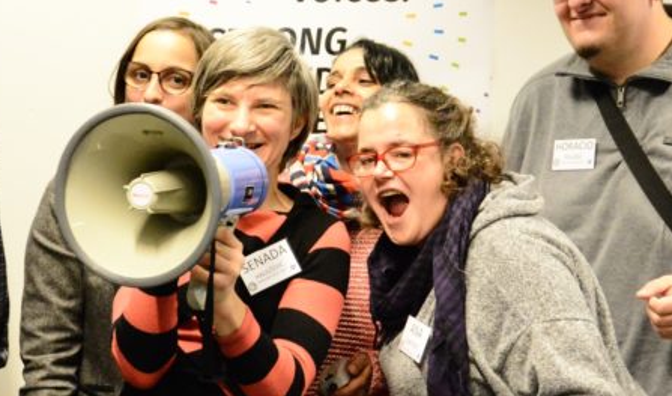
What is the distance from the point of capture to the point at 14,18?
114 inches

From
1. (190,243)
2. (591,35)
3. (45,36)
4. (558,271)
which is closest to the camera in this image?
(190,243)

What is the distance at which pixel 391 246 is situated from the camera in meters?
2.23

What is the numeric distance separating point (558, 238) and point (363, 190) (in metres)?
0.38

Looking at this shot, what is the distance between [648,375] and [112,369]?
3.72 feet

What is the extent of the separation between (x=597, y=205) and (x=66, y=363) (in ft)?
3.85

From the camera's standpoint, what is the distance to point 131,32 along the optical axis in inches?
115

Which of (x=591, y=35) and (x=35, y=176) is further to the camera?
(x=35, y=176)

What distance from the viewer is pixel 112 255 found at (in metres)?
1.59

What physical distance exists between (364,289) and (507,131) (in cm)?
62

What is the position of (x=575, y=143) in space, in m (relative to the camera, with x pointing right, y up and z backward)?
(0.53, 0.12, -2.50)

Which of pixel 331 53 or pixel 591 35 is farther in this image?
pixel 331 53

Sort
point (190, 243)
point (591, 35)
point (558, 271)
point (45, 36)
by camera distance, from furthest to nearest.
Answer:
point (45, 36)
point (591, 35)
point (558, 271)
point (190, 243)

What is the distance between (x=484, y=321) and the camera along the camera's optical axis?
199 cm

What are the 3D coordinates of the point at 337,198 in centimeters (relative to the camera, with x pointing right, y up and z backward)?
(0, 0, -251)

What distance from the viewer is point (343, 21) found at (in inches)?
115

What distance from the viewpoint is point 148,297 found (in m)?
1.84

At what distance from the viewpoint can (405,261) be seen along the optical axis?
7.20ft

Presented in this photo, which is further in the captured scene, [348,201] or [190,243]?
[348,201]

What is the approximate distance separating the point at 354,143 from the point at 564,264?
73 centimetres

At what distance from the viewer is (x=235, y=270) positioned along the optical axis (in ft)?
5.62

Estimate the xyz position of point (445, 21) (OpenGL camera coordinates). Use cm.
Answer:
(28, 46, -293)

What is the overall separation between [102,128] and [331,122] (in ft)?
3.50
